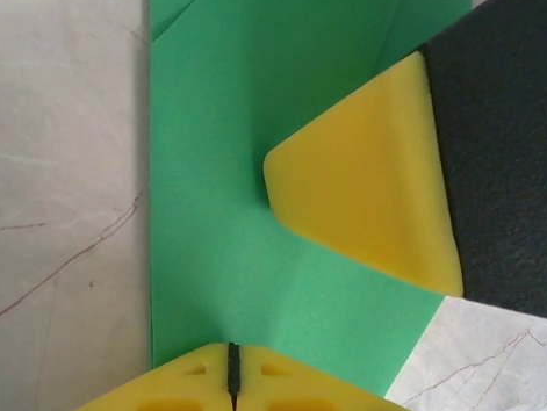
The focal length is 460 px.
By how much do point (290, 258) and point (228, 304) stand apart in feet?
0.059

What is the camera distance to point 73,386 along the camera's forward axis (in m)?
0.077

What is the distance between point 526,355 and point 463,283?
5.34 inches

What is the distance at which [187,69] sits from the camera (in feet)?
0.271

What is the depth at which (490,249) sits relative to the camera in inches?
2.51

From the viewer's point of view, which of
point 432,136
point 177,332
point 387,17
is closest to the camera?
point 432,136

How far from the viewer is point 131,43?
76 millimetres

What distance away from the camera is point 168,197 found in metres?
0.083

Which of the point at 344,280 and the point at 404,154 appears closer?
the point at 404,154

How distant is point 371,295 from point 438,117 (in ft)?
0.218

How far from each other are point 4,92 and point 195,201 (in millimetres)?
37

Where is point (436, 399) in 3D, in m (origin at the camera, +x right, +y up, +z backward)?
(0.049, -0.059, -0.144)

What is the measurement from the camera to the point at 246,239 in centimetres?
9.4

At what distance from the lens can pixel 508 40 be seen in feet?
0.188

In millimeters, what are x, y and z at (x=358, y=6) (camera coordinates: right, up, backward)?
(19, 46, -106)

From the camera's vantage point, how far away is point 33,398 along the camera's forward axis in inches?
2.87

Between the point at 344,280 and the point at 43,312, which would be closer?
the point at 43,312

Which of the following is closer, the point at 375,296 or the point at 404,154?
the point at 404,154

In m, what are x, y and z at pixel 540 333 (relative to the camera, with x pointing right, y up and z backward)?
(0.100, -0.048, -0.180)

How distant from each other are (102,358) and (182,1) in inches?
2.60

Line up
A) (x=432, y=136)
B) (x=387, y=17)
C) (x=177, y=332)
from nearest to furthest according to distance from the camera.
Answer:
1. (x=432, y=136)
2. (x=177, y=332)
3. (x=387, y=17)

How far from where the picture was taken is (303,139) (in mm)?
80

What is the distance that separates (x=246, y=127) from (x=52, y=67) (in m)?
0.038
